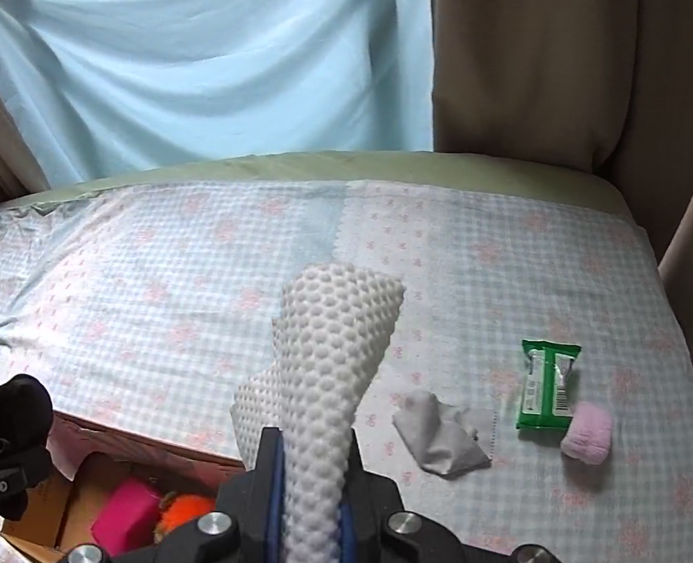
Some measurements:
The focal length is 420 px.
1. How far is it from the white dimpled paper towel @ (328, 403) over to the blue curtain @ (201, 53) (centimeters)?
Around 96 centimeters
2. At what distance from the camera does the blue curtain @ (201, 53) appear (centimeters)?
Around 81 centimeters
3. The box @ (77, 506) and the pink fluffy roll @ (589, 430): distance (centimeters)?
Around 56 centimeters
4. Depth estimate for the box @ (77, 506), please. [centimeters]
Around 37 centimeters
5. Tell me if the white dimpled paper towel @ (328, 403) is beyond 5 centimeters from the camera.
Yep
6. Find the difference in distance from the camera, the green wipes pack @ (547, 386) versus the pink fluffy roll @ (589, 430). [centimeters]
Around 5 centimeters
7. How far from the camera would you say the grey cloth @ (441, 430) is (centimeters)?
Around 40 centimeters
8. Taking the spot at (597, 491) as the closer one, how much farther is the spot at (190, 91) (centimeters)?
Around 55 centimeters
